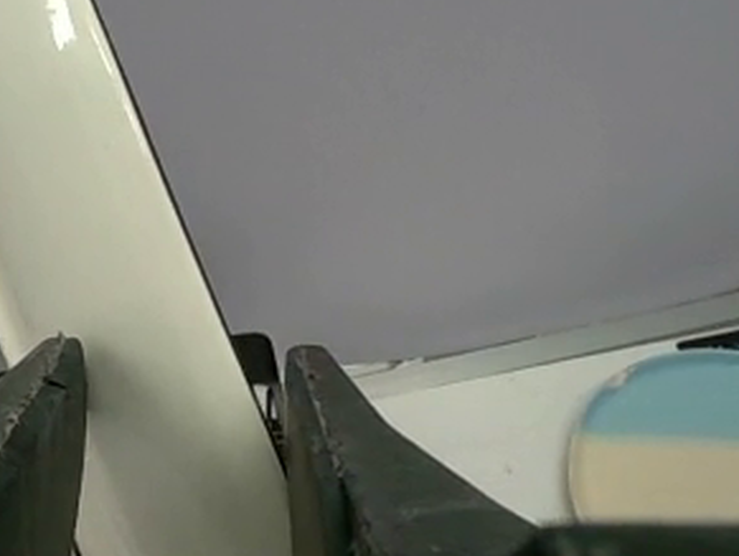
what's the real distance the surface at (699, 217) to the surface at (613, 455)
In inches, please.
Roughly 6.8 in.
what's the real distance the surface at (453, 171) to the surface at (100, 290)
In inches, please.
Roughly 17.7 in.
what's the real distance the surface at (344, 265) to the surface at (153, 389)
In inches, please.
Roughly 18.3 in.
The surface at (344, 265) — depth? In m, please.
The depth is 0.608 m.
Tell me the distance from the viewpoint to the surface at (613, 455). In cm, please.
It's about 61.5 cm away.
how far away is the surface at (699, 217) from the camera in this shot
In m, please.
0.680 m.
